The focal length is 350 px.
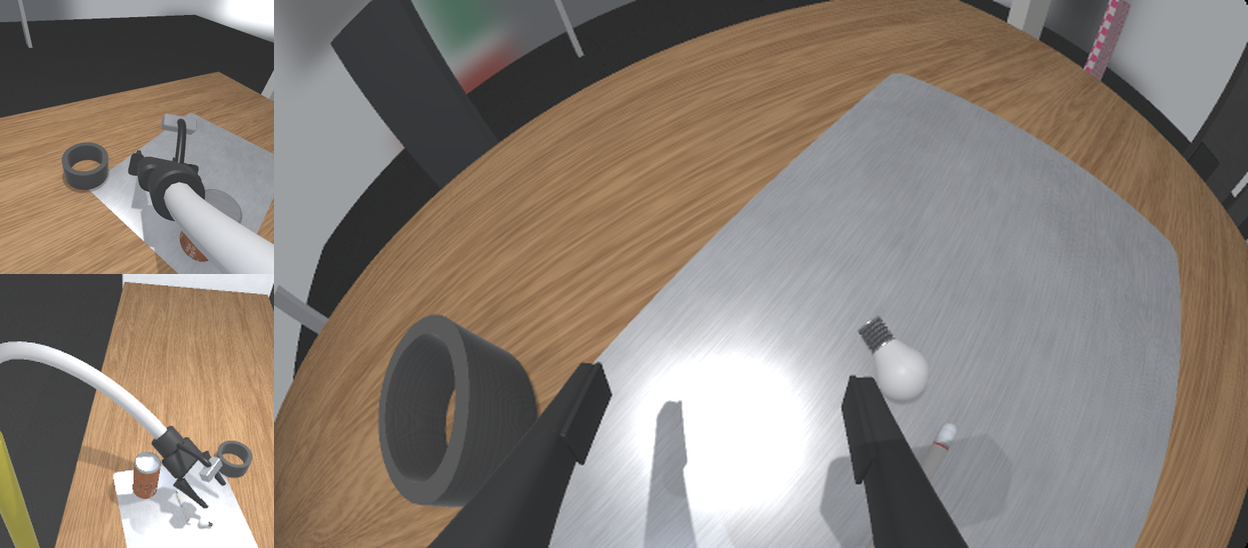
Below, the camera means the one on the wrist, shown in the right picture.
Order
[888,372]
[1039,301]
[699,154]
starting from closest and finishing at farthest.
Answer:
[888,372]
[1039,301]
[699,154]

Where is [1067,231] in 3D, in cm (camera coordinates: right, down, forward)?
(19.9, -2.7, 16.3)

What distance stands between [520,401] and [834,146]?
0.766 ft

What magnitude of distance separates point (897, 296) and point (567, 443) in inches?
5.74

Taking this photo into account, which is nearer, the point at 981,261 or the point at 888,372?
the point at 888,372

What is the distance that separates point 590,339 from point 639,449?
63mm

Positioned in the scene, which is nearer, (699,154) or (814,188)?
(814,188)

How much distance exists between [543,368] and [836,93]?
27.5cm

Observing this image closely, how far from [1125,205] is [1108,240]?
6.2 cm

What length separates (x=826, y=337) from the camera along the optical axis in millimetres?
151

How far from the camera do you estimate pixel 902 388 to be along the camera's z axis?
0.118 meters

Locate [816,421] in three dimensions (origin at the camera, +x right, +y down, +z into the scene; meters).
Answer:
(0.023, 0.061, 0.133)

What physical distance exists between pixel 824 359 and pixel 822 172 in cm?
11.2

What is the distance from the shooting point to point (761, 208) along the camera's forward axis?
0.624 feet

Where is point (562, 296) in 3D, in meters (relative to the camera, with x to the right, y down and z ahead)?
(-0.114, 0.012, 0.176)

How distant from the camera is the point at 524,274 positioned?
18.8 centimetres

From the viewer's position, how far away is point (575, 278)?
18.1 cm

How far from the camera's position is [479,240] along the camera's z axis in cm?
21.1

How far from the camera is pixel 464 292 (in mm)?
187

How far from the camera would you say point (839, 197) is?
0.622 ft

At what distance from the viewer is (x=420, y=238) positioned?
0.231 m

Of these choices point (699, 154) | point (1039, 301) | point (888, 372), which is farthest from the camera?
point (699, 154)

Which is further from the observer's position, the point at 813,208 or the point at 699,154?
the point at 699,154
